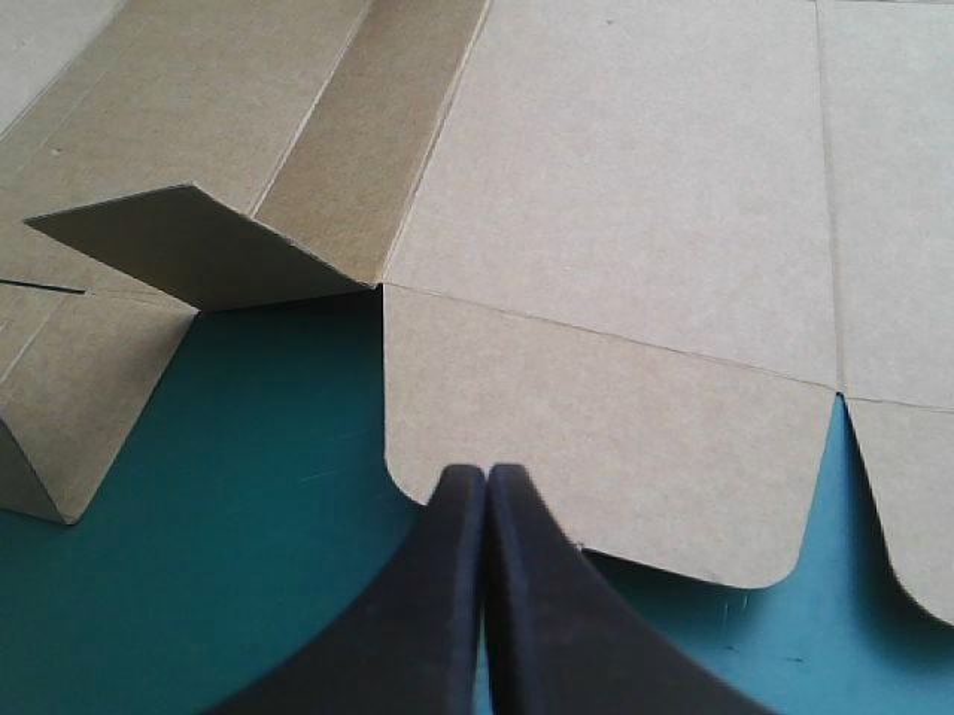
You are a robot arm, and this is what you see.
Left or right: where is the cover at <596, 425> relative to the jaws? right
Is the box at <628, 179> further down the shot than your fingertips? no
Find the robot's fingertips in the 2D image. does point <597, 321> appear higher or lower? higher
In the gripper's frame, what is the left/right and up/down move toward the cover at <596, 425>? 4.4 cm to the right, 6.1 cm down
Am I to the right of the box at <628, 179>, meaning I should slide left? no
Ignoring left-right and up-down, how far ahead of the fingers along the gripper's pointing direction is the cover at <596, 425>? 14.3 cm
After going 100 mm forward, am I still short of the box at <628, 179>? yes
